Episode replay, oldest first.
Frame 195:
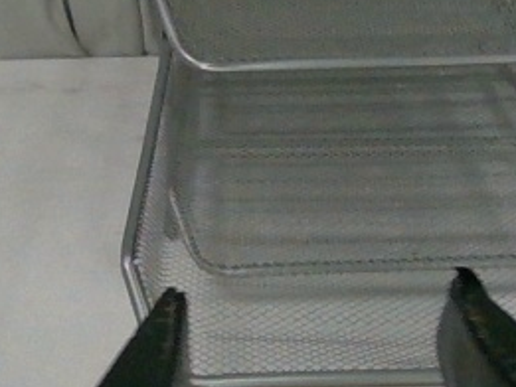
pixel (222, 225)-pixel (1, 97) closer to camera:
pixel (222, 225)
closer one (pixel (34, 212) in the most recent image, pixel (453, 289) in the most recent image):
pixel (453, 289) in the most recent image
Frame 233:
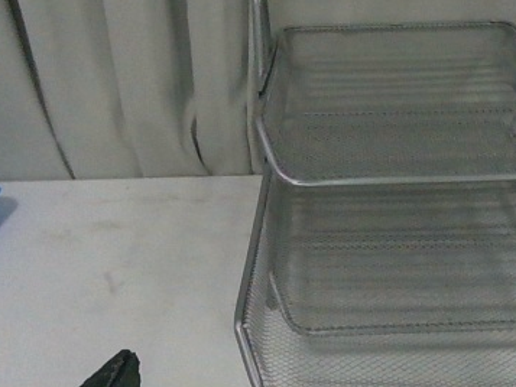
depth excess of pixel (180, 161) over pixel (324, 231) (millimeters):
103
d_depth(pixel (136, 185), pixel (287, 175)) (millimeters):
379
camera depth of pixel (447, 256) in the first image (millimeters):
521
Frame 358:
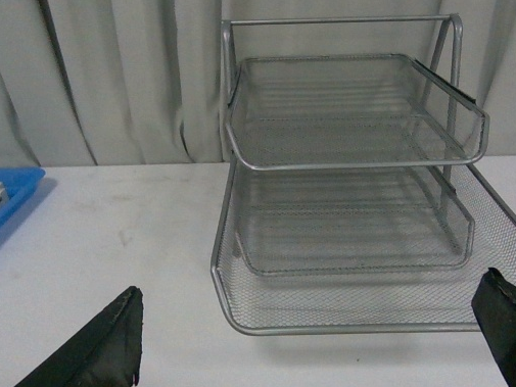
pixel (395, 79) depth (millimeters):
675
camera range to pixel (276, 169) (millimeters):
388
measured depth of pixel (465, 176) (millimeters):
437
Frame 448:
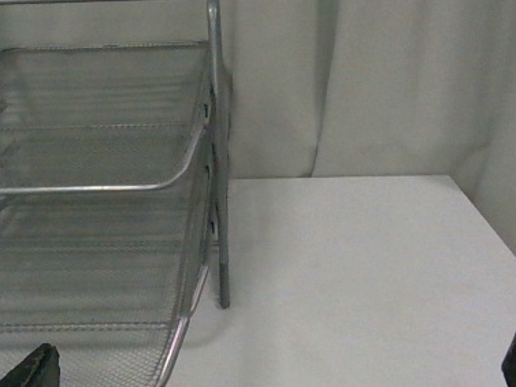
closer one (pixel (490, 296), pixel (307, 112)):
pixel (490, 296)
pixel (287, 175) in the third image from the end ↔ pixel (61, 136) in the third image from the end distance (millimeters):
448
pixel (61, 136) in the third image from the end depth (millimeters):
746
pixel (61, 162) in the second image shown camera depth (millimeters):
773
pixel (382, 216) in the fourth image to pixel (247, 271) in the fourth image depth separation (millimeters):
108
